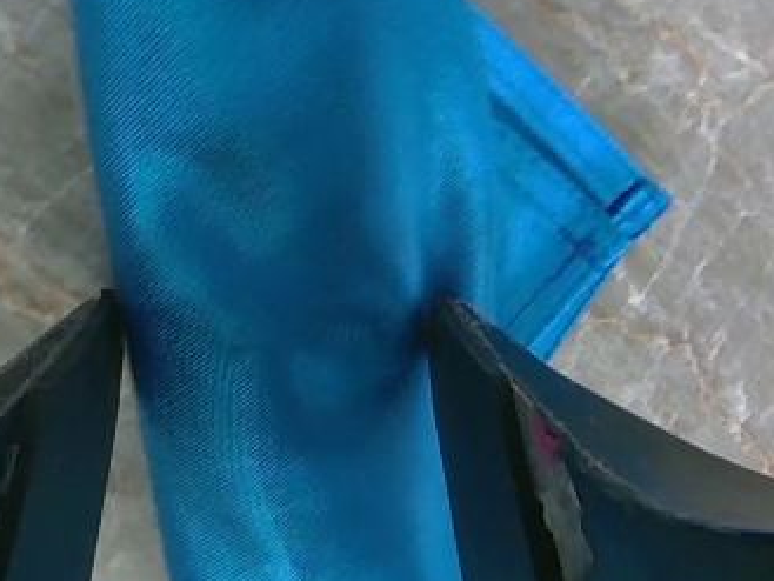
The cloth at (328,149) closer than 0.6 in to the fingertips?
no
